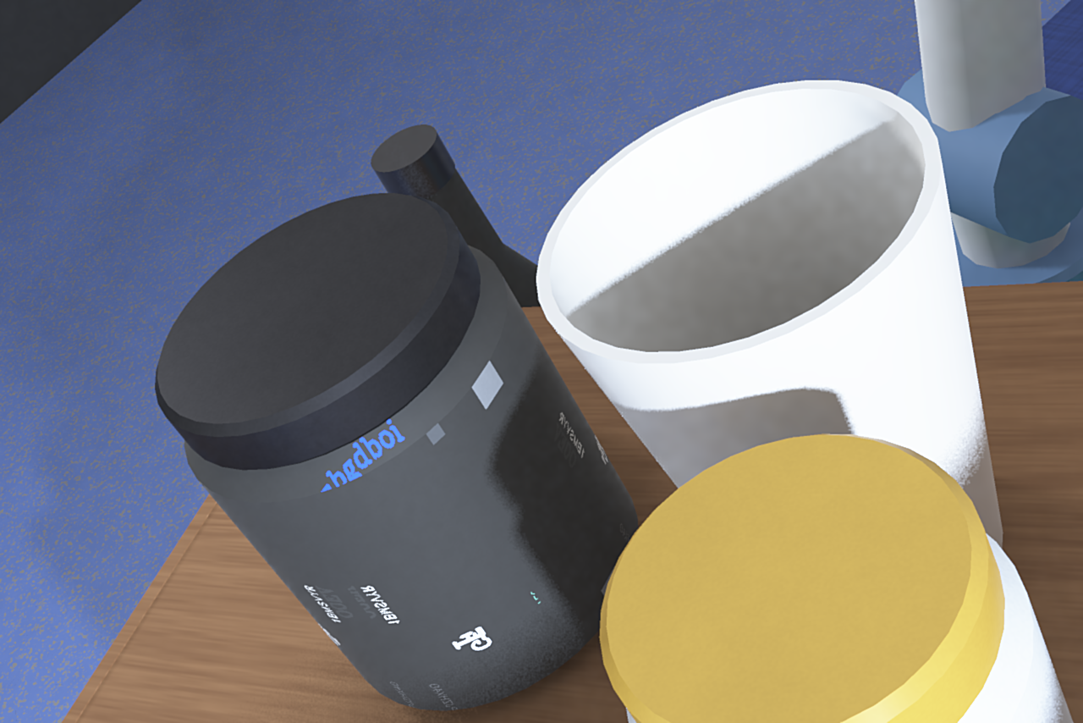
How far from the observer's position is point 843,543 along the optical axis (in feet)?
0.77

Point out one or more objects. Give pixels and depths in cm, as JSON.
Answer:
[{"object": "cup", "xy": [761, 256], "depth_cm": 35.0}]

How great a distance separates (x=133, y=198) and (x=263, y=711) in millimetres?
3035

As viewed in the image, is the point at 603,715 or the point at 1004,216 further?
the point at 1004,216

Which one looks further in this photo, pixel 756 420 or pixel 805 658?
pixel 756 420

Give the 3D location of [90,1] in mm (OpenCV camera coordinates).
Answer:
(-1231, -982, 4108)

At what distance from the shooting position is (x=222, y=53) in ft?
12.08

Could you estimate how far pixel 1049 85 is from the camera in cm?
96.2

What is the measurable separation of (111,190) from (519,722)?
3.19m

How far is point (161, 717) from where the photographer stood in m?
0.43

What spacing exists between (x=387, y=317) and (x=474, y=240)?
303 mm

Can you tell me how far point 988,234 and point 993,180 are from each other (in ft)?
0.19

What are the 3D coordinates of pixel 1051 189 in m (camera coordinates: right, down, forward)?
(0.258, -0.087, 0.763)

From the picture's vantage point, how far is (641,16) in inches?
114.91

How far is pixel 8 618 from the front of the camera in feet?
7.79

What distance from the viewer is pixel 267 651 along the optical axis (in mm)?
431

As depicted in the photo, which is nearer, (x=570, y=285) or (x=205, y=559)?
(x=570, y=285)

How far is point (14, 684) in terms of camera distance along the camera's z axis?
2248 millimetres
